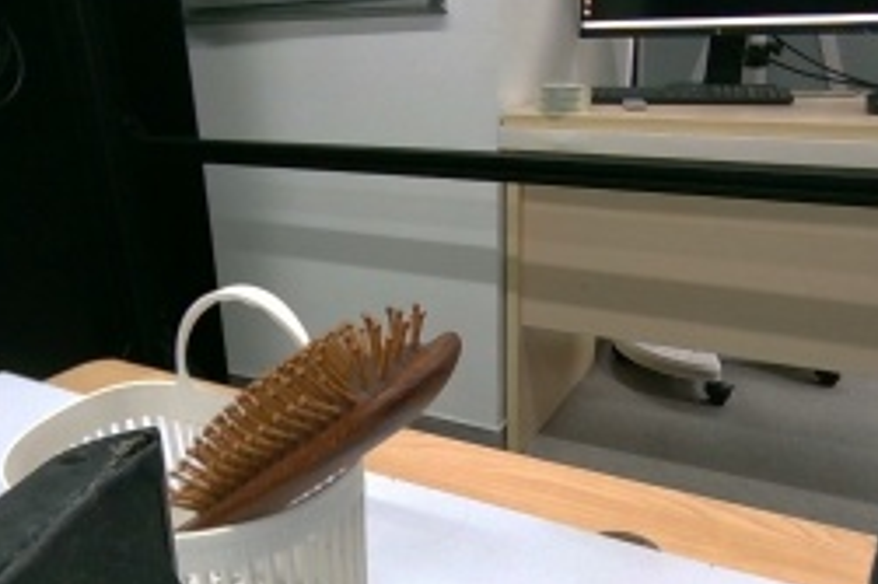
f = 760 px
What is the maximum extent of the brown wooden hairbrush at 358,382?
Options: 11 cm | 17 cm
11 cm
